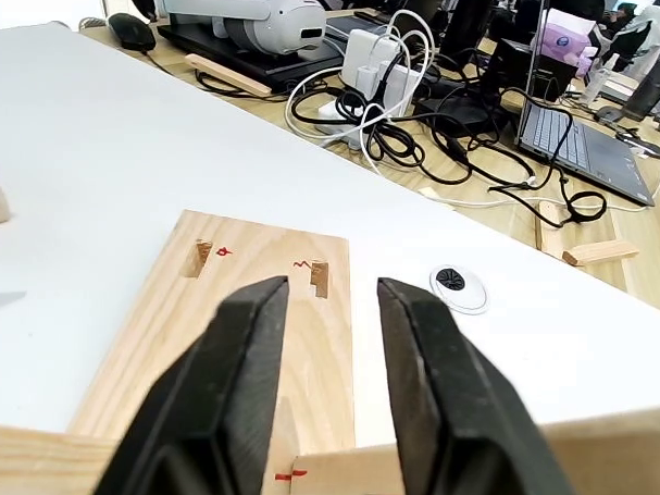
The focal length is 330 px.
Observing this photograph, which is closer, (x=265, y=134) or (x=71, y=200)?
(x=71, y=200)

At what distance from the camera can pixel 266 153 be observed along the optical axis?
0.34 m

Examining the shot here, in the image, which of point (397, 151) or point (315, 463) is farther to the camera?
point (397, 151)

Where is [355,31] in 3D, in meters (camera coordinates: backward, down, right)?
(-0.510, -0.321, 0.037)

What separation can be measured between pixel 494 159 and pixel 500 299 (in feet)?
0.91

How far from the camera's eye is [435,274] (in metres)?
0.27

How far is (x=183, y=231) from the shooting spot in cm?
21.6

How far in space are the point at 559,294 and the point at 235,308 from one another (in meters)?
0.30

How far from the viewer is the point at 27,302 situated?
0.19 m

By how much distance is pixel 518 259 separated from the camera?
30.4 centimetres

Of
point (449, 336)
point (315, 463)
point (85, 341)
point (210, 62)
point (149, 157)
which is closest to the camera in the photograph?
point (449, 336)

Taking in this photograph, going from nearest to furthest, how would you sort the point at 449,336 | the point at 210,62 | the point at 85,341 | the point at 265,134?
the point at 449,336 → the point at 85,341 → the point at 265,134 → the point at 210,62

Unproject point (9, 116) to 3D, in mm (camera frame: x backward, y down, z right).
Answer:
(-301, -117, -289)

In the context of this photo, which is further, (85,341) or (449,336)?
(85,341)

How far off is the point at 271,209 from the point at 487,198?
25.6 cm

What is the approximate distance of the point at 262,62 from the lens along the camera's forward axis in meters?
0.51

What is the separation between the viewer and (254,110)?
1.410ft

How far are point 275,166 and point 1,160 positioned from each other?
0.22 m

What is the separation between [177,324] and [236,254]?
0.06m

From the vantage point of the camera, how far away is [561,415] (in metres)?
0.20

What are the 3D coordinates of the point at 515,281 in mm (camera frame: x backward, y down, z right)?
(-282, 29, 160)

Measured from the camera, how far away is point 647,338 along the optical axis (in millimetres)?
265

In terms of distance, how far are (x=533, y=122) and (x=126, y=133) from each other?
1.956ft
